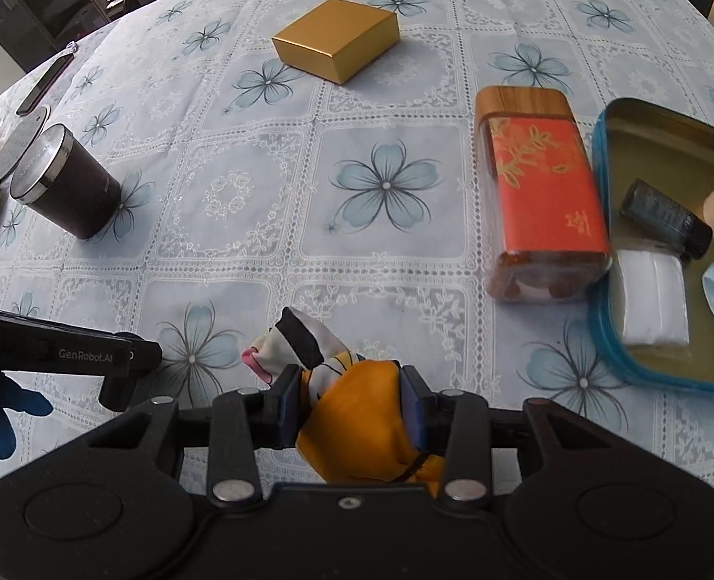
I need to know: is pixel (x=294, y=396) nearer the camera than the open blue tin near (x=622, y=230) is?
yes
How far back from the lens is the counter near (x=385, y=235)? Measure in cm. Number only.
26.3
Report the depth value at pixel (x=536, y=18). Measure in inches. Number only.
12.7
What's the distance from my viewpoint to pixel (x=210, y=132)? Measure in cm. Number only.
33.9
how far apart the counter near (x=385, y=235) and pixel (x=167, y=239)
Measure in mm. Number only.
182
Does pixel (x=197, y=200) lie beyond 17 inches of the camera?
no
